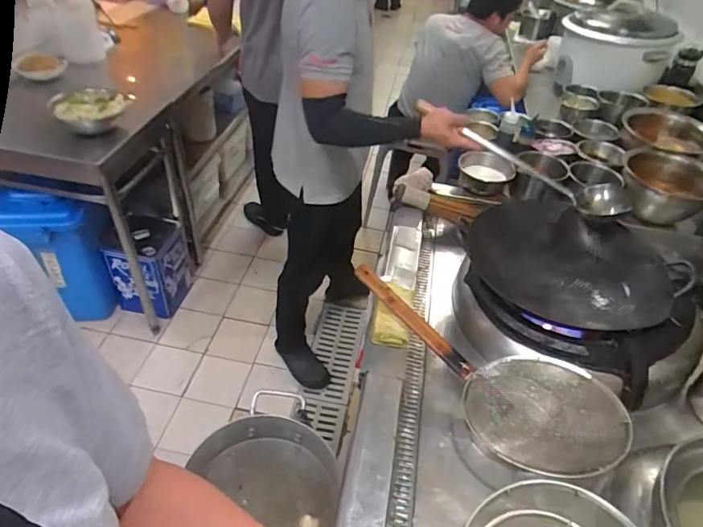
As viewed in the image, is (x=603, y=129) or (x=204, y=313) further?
(x=204, y=313)

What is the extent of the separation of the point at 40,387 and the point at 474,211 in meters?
1.188

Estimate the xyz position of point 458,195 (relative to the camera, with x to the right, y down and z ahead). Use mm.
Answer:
(320, -203, 1406)

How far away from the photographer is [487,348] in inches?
41.68

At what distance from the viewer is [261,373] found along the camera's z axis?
1.808 metres

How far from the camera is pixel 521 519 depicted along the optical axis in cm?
72.3

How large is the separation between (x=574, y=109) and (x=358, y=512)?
1470 millimetres

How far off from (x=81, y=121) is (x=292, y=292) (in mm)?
945

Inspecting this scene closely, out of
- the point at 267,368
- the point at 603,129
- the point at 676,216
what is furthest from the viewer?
the point at 267,368

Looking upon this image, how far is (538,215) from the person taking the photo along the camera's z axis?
1.150 metres

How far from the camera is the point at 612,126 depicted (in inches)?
60.51

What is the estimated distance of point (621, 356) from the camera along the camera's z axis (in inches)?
35.62

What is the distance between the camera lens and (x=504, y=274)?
3.843 feet

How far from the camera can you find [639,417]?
3.231 ft

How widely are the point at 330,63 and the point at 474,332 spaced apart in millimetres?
698

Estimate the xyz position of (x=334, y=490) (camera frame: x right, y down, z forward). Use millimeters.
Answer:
(-35, 465, 964)

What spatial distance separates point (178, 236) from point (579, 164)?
4.805 feet

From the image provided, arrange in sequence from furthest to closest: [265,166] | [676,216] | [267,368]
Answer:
[265,166], [267,368], [676,216]

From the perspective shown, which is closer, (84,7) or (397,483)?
(397,483)

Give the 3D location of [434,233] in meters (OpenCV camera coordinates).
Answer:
(0.245, -0.089, 1.387)

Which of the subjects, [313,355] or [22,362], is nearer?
[22,362]

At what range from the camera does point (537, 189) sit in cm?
136.4

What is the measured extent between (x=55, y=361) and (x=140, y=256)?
1613mm
